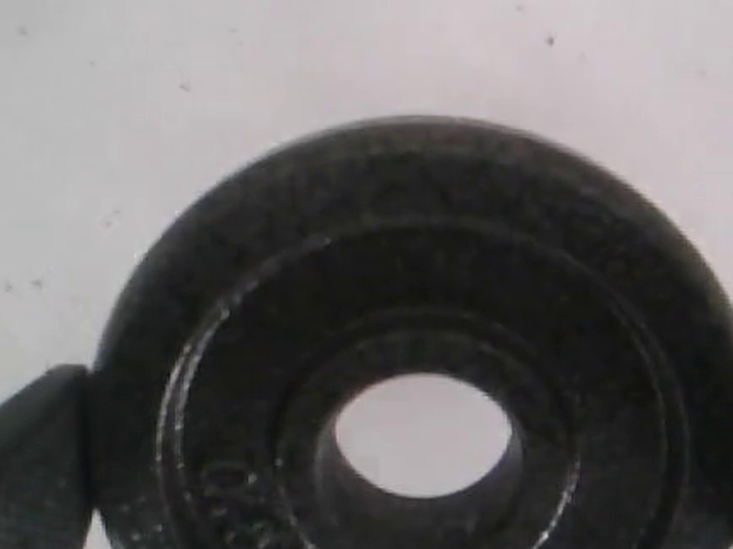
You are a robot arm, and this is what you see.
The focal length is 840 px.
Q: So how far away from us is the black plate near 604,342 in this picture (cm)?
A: about 10.7 cm
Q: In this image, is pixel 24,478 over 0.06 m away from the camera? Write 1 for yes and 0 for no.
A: 1
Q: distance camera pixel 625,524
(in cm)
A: about 11.6 cm
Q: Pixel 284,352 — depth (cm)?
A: about 11.1 cm
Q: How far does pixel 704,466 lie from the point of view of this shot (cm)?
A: about 11.1 cm
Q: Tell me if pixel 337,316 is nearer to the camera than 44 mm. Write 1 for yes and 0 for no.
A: 0
